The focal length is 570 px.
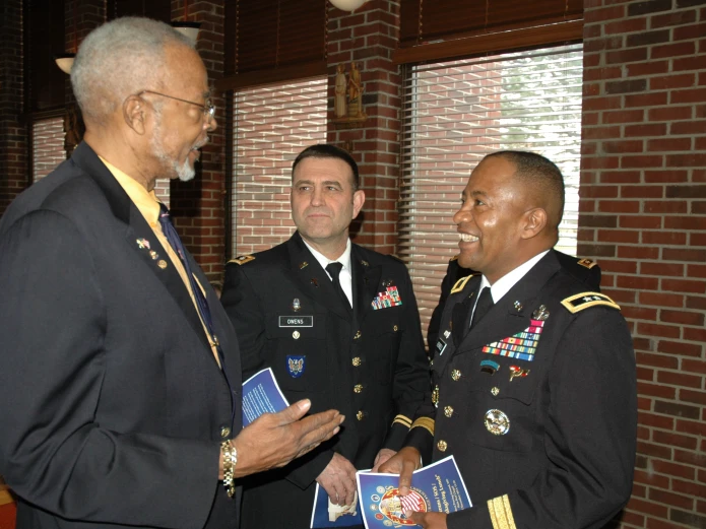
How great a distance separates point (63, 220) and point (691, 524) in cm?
315

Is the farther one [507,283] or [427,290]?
[427,290]

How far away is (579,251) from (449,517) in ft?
6.77

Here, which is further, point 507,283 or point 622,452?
point 507,283

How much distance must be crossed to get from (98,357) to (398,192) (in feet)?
10.4

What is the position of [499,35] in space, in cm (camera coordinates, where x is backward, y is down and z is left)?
(-353, -142, -90)

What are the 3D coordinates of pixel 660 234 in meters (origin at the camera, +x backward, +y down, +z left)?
(-2.86, -0.15, -1.55)

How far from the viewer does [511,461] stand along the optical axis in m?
1.46

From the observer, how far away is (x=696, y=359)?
2.80 meters

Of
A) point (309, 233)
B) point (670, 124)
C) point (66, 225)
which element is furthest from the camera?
point (670, 124)

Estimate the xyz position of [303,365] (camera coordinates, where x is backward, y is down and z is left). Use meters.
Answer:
(-2.15, 0.38, 0.19)

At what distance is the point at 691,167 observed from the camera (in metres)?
2.77

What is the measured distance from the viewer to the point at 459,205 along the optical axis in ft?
12.5

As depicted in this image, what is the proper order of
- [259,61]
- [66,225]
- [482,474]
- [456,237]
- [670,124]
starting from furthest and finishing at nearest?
[259,61]
[456,237]
[670,124]
[482,474]
[66,225]

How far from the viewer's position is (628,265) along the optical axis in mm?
2965

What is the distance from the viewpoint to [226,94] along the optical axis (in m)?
5.08

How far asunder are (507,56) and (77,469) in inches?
132

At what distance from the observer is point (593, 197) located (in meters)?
3.06

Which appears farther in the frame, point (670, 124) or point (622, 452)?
point (670, 124)

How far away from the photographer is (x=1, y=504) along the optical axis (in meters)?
2.15

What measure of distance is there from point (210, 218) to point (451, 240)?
90.4 inches

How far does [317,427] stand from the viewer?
1.40 metres

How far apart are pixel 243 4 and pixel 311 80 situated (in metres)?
1.09
